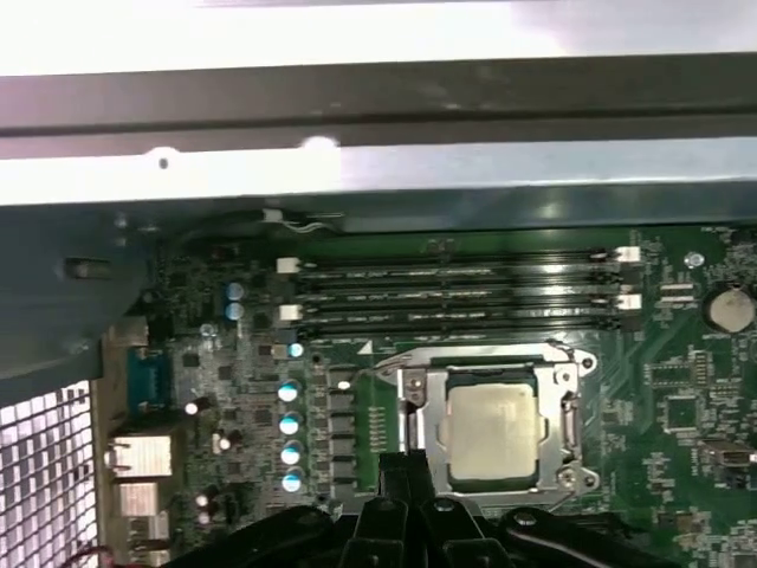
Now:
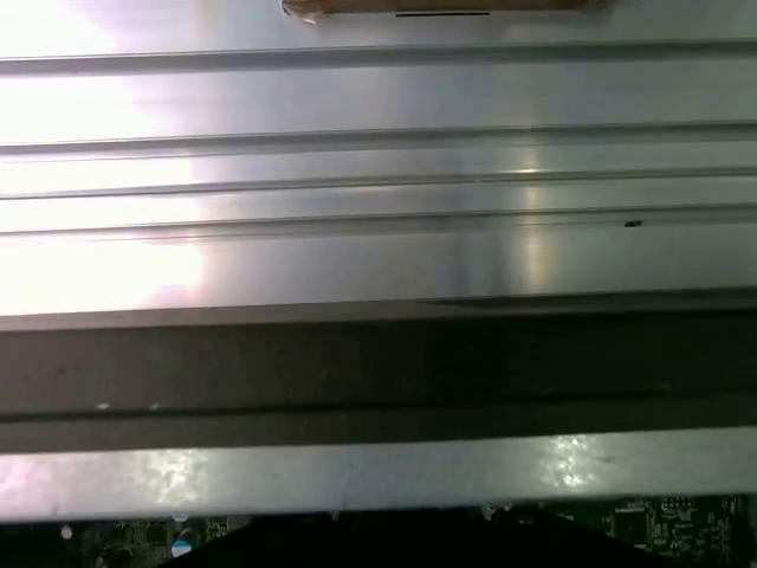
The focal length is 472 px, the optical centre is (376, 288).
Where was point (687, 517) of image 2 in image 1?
[733, 404]
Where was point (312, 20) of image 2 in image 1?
out of view
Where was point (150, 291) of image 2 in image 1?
hidden
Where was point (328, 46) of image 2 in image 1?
out of view
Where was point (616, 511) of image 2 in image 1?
[670, 398]
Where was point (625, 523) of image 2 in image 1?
[677, 409]
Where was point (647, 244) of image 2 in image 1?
hidden
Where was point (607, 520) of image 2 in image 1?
[661, 406]
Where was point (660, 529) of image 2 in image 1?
[709, 414]
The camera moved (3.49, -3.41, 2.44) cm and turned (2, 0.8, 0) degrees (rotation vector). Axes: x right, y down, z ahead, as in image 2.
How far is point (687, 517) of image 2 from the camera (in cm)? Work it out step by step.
In image 1: (733, 404)
Lens distortion: small
With the camera's turn undone = (733, 404) rotated by (-2, -0.8, 0) degrees = (726, 420)
Shift in y = 420 - 517 = -97 px
Pixels from centre = 420 - 288 = 132 px
Depth = (focal length * move down - pixels from centre * move ahead) / shift = (472 * (-3.41) - 132 * 2.44) / (-97) = (-1609.52 - 322.08) / (-97) = -1931.6 / (-97) = 19.9 cm
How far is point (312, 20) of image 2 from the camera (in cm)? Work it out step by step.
In image 1: out of view, so can't triangulate
Estimated depth: about 21.7 cm
